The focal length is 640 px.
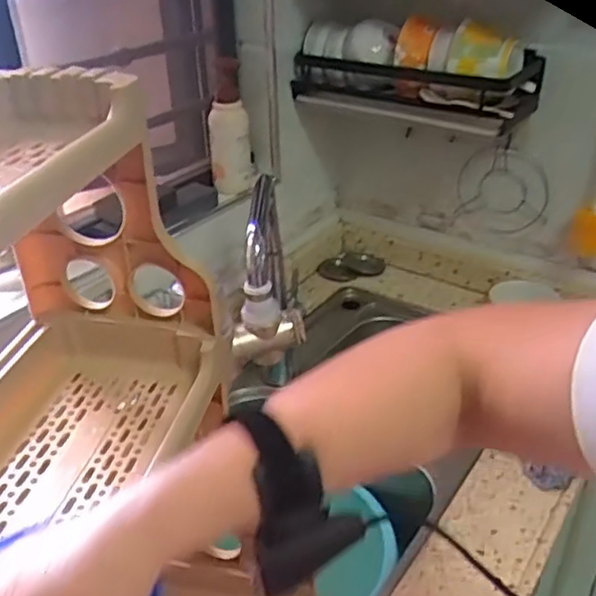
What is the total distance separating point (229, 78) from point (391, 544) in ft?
2.463

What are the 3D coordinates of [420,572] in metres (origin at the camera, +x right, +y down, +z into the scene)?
(0.134, 0.302, 0.706)

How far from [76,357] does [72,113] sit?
20.5 centimetres

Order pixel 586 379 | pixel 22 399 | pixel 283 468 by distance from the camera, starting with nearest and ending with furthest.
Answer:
pixel 586 379 → pixel 283 468 → pixel 22 399

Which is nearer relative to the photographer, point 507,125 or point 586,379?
point 586,379

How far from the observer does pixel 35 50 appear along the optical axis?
1.306 m

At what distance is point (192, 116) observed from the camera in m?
1.117

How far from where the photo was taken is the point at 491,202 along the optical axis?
43.07 inches

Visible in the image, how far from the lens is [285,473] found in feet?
1.174

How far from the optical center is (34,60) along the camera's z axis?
134.1 cm

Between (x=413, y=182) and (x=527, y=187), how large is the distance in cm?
19.6

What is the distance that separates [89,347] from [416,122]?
2.091ft

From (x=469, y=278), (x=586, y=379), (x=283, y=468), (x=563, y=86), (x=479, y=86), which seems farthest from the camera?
(x=469, y=278)

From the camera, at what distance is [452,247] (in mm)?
1187

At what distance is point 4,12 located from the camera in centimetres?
73.6

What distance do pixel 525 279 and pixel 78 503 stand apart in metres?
0.903

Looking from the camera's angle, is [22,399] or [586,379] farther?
[22,399]

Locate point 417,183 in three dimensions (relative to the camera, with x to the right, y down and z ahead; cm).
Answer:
(21.2, -20.4, 114.1)

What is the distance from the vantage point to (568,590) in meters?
1.458

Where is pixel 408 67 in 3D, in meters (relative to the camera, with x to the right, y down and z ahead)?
(0.162, -0.338, 0.944)

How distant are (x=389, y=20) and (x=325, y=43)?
10.5 centimetres

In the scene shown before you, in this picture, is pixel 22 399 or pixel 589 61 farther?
pixel 589 61

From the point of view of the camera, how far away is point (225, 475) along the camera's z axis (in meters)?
0.342
